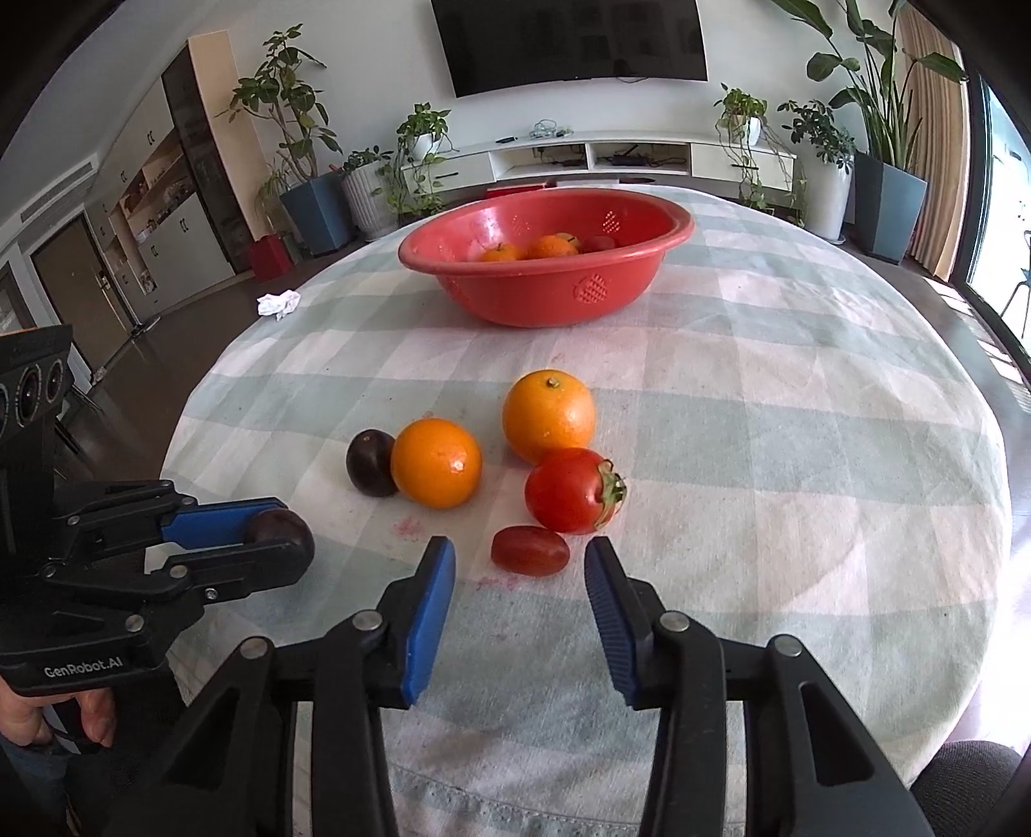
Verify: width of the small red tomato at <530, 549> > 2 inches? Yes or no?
No
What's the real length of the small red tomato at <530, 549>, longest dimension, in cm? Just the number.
2.7
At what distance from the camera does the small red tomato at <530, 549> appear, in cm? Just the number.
12.9
